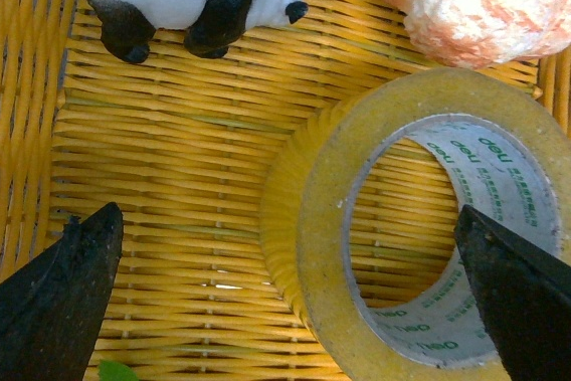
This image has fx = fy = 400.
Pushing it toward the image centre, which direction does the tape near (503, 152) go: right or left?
left
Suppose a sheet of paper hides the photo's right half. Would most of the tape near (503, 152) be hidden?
yes
